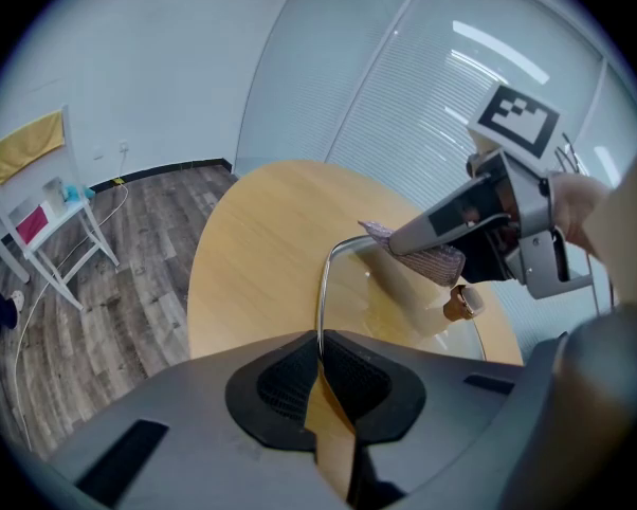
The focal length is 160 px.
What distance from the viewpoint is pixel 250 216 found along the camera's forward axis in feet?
0.58

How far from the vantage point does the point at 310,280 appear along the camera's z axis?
150 millimetres

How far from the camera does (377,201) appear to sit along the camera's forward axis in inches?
17.07

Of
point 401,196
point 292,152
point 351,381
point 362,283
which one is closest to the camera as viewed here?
point 351,381

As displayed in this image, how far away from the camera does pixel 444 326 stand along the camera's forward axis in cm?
17.0

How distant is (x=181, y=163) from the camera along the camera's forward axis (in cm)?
121.9

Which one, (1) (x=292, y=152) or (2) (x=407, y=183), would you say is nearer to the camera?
(2) (x=407, y=183)

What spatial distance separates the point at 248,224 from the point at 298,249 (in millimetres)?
63

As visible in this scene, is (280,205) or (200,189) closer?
(280,205)

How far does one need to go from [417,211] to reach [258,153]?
1339 mm

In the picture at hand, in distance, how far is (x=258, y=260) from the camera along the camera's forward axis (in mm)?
141

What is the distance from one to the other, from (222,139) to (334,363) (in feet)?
6.64

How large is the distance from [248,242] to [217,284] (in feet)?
0.17

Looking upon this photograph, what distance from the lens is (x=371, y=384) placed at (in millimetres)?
65

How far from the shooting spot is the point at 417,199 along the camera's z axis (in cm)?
73.0

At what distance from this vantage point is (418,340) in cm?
14.8

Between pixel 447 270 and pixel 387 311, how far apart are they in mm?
73

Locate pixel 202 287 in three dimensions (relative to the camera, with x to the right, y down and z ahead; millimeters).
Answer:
(-87, 24, 103)

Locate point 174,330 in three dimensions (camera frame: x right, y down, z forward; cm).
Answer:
(-66.3, 35.1, 54.2)

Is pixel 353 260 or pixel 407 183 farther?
pixel 407 183

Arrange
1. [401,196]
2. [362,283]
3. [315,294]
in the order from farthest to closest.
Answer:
[401,196] → [362,283] → [315,294]

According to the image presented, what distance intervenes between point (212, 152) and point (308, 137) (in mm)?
1210

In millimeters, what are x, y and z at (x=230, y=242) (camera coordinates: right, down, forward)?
(-84, -12, 140)
